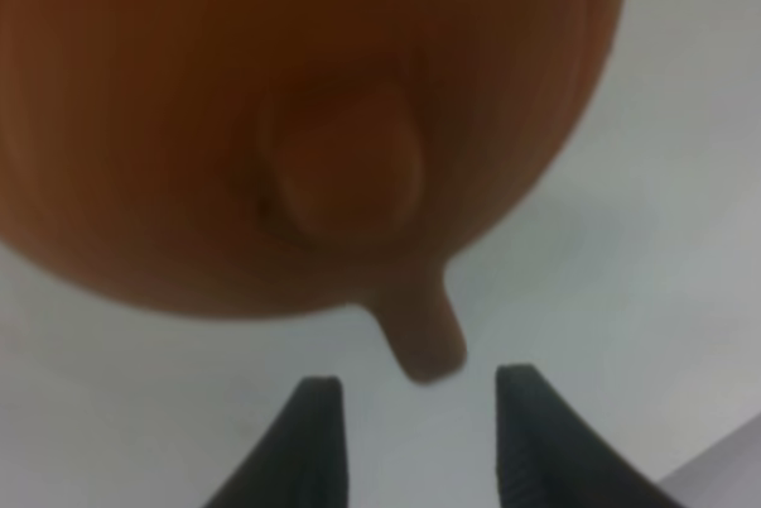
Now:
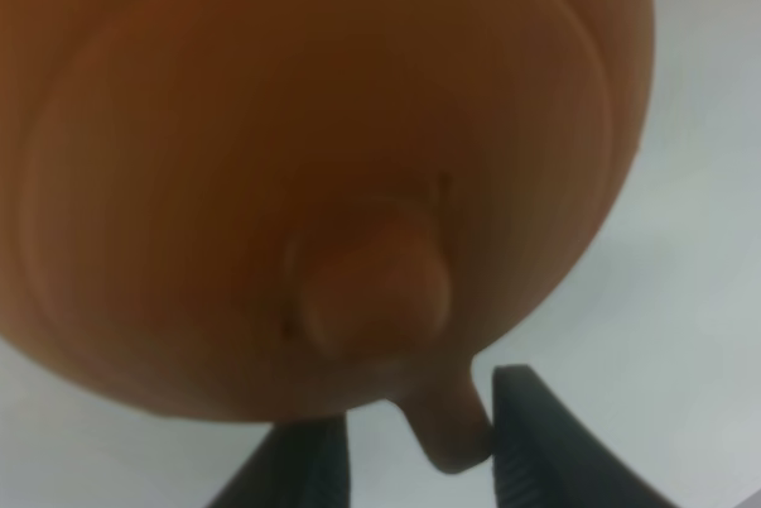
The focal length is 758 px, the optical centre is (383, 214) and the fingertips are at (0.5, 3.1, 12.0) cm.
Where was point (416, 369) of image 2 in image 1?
[384, 263]
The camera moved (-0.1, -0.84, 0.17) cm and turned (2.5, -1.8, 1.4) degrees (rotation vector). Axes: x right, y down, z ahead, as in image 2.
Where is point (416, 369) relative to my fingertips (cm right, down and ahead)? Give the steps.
Same point in image 1: (384, 263)
Lens distortion: small
Corrected for the turn = (384, 263) rotated by (-2.5, 1.8, -1.4) degrees = (409, 296)
Parallax in y = 296 - 369 = -73 px
Pixels from centre = 296 - 214 = 82 px
Depth = (focal length · move down - pixels from centre · move ahead) / parallax = (758 · (-0.84) - 82 · 0.17) / (-73) = (-636.72 - 13.94) / (-73) = -650.66 / (-73) = 8.9 cm
Right of the camera = (x - centre x) · depth / focal length = (416 - 383) · 8.9 / 758 = 0.4 cm
Down from the camera = (y - centre y) · depth / focal length = (369 - 214) · 8.9 / 758 = 1.8 cm
From the fingertips = (right, down, depth) - fingertips = (0.4, 1.8, 8.9) - (0.5, 3.1, 12.0) = (-0.1, -1.3, -3.1) cm
Between the fingers? no
